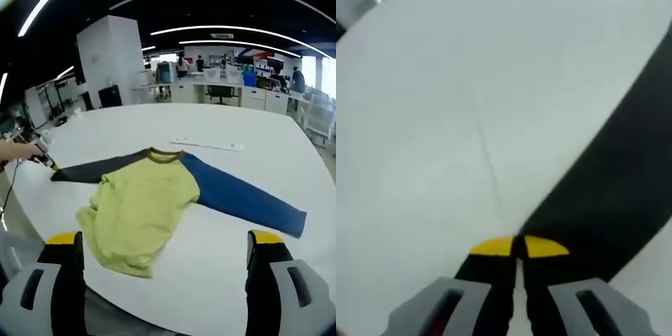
How far apart, point to point, are the dark sleeve at (638, 165) and the surface at (427, 214) (cm)?
=> 18.3cm
Which one's further back, the surface at (595, 20) or the dark sleeve at (638, 165)?
=> The surface at (595, 20)
The surface at (460, 261) is how far from the surface at (518, 100) (cm)?
=> 14.2cm
How far apart are the surface at (603, 135) and the surface at (469, 187) in real space, point to point (cm)?
=> 11.3cm
What's the depth of the surface at (469, 187) in this frame (cm)?
=> 14.0cm
what depth is the surface at (427, 214) at
[cm]
=> 14.5cm
